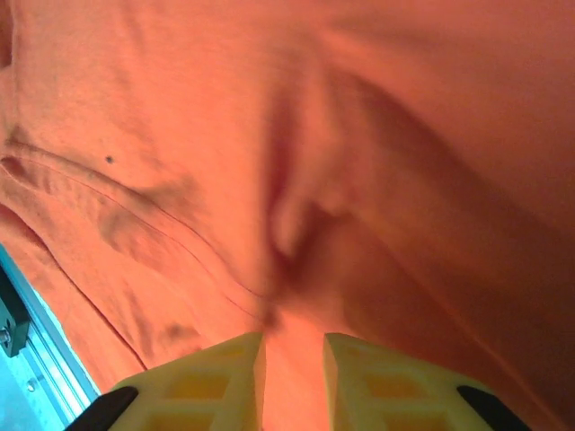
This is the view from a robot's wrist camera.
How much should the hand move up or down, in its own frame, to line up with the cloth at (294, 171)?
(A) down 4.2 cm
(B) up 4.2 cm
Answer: B
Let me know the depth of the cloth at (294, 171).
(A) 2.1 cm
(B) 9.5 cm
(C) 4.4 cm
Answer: B
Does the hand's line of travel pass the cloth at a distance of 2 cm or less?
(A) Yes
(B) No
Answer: B
